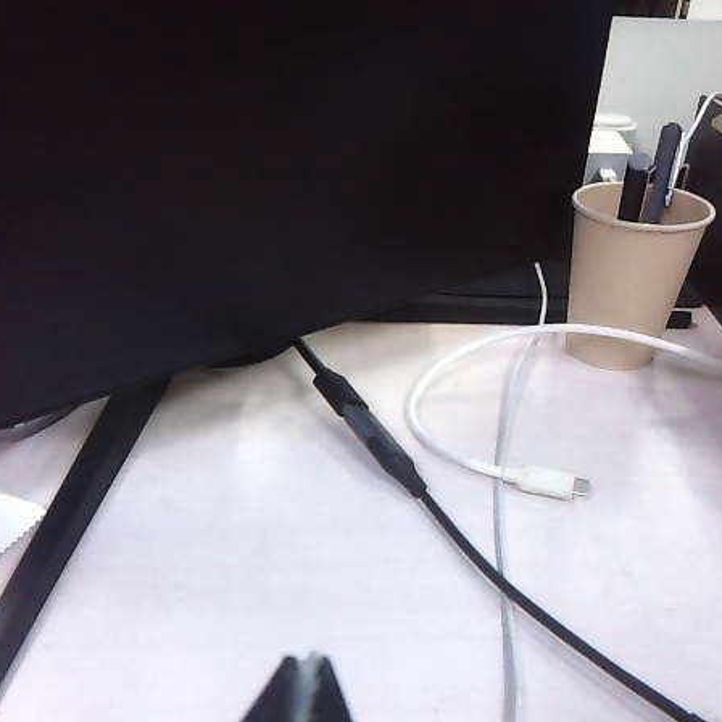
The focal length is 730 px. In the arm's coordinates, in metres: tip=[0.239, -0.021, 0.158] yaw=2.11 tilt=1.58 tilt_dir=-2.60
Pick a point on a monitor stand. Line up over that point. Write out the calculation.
Monitor stand: at (31, 564)
Spot straight below the gripper: below the image
Offset right in the image ≈ -0.128 m
Offset up in the image ≈ 0.157 m
Image right, in the arm's axes = (cos(yaw), sin(yaw)) = (cos(2.11), sin(2.11)) = (-0.513, 0.858)
Image up, in the arm's axes = (-sin(yaw), cos(yaw)) = (-0.858, -0.513)
Move = offset right · image right + offset up · image up = -0.128 · (-0.513, 0.858) + 0.157 · (-0.858, -0.513) = (-0.069, -0.190) m
Target = tip + move = (0.239, -0.021) + (-0.069, -0.190) = (0.170, -0.211) m
Distance to move = √((-0.069)² + (-0.190)²) = 0.202 m
Lined up before moving (within 0.02 m)? 0.202 ≥ 0.02, so no
